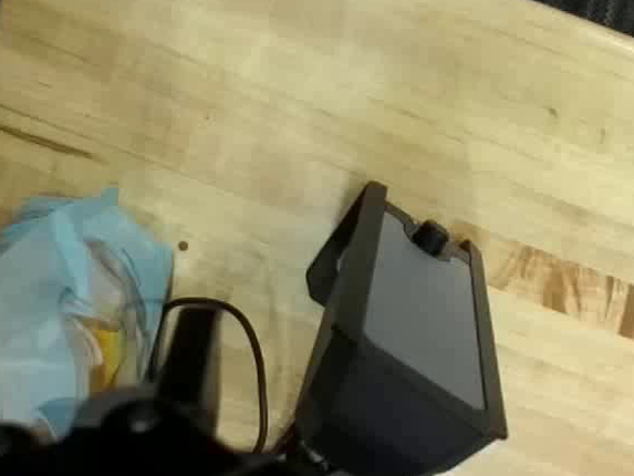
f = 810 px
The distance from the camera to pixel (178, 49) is 15.4 inches.
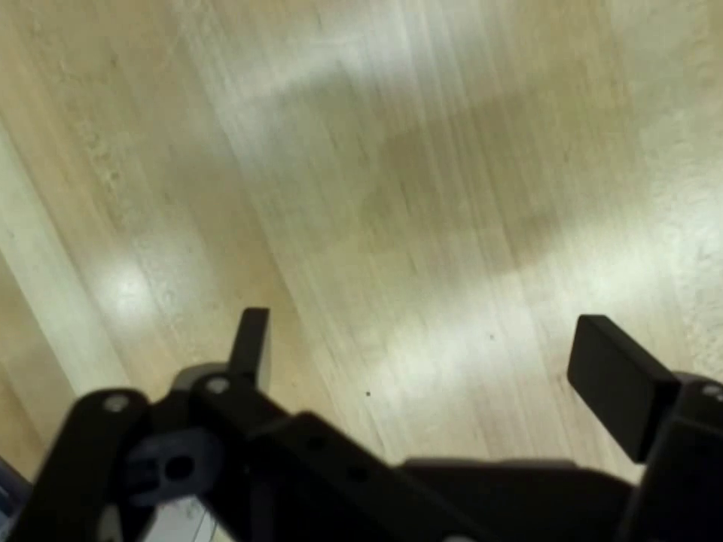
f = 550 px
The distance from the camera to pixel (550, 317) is 8.1 inches.
